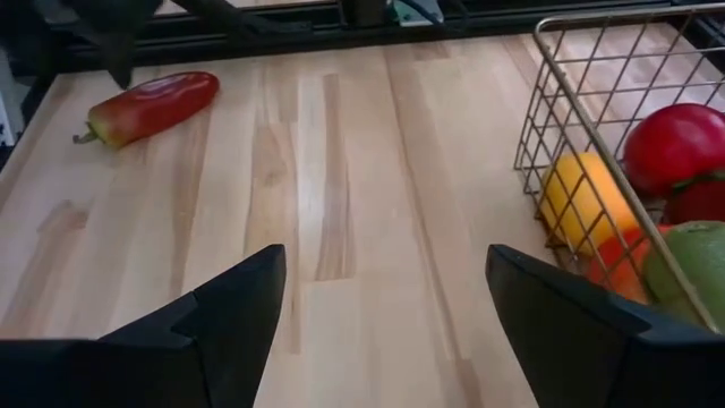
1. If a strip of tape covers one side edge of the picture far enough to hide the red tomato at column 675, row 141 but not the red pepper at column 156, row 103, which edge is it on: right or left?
right
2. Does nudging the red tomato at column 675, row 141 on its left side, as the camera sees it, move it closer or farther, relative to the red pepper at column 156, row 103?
farther
